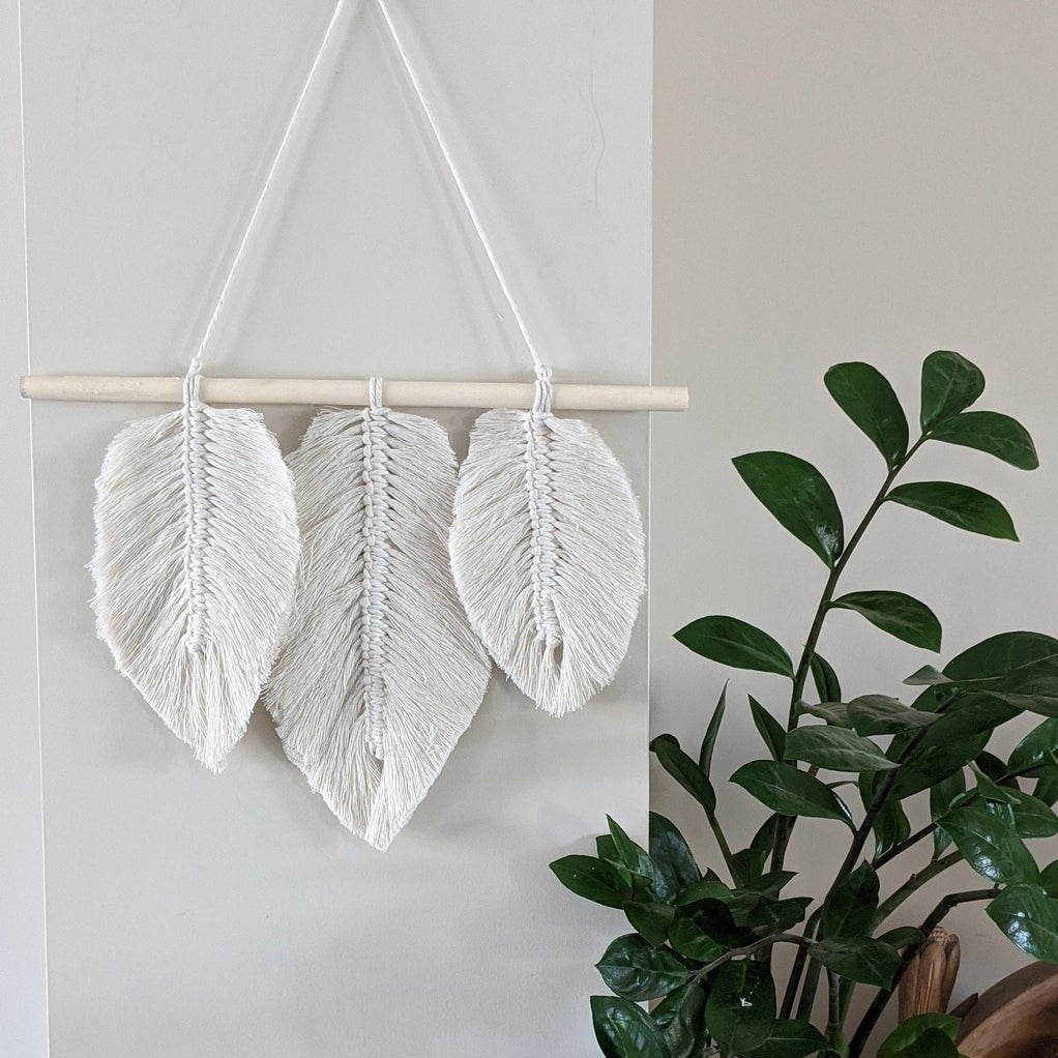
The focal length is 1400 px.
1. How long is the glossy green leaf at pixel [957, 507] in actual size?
Around 0.074 m.
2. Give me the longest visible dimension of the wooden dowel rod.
Around 0.387 m.
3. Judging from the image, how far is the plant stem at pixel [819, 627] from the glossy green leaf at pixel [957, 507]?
Around 0.123 m.
